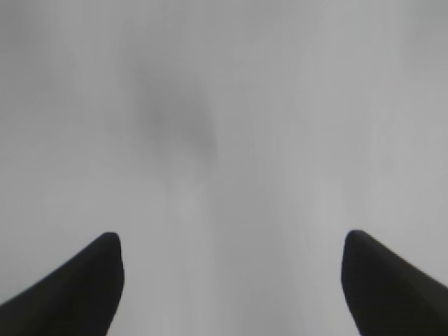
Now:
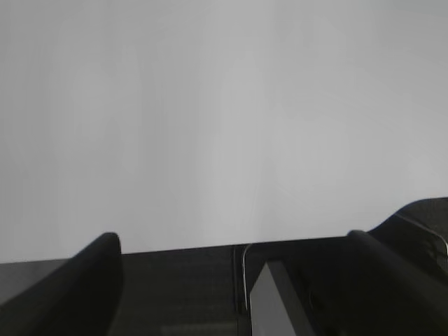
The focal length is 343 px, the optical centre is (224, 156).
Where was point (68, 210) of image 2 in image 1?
out of view
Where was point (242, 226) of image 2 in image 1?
out of view
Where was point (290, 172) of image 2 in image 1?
out of view
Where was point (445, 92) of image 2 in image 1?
out of view
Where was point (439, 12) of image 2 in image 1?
out of view
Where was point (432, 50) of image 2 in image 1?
out of view
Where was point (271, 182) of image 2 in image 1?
out of view
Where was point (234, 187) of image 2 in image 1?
out of view
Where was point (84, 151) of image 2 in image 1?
out of view
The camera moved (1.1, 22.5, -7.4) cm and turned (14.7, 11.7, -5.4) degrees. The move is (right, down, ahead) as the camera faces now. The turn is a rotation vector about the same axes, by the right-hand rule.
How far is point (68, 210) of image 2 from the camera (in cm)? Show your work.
Same point in image 1: out of view, so can't triangulate
Estimated depth: about 30.0 cm
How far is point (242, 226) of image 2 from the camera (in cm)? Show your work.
Same point in image 1: out of view, so can't triangulate
Estimated depth: about 29.7 cm
